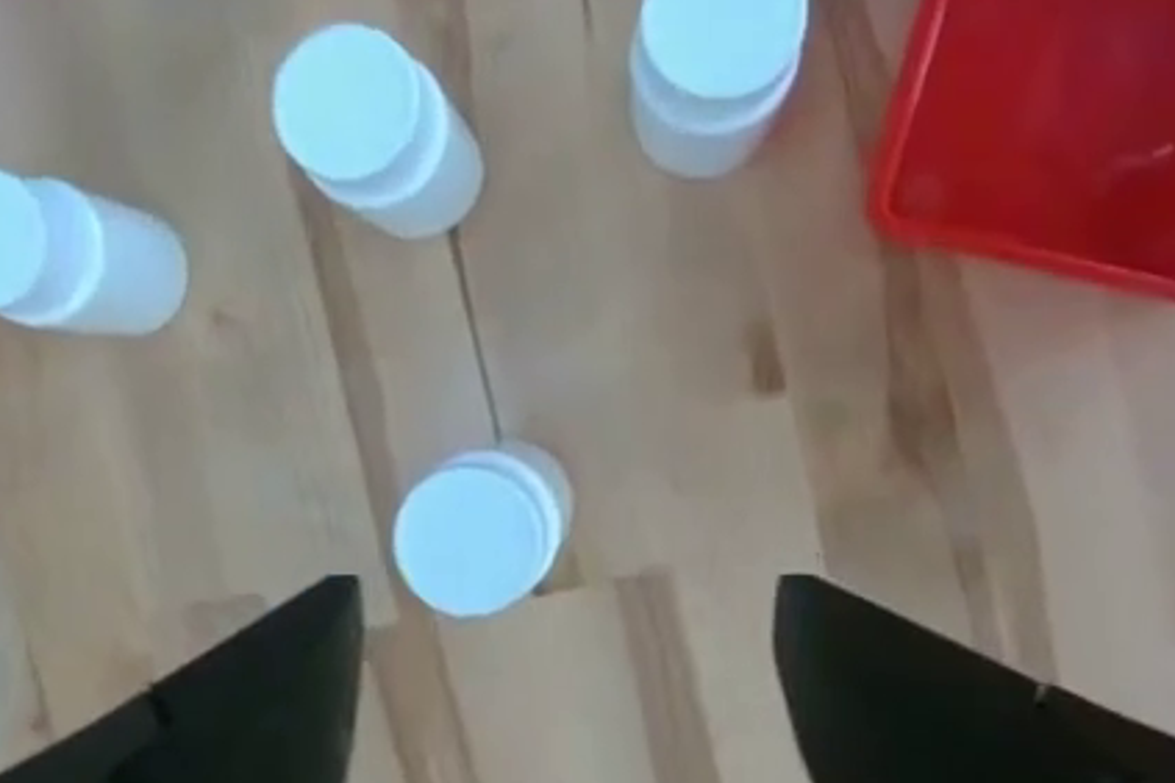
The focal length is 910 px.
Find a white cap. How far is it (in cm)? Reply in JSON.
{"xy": [720, 20], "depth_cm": 19.4}
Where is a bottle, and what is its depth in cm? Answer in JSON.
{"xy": [370, 126], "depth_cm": 20.8}
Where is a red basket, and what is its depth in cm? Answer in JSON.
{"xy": [1140, 131], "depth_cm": 24.6}
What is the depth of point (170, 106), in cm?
28.7
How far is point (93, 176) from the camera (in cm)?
29.3
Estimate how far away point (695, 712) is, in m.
0.278
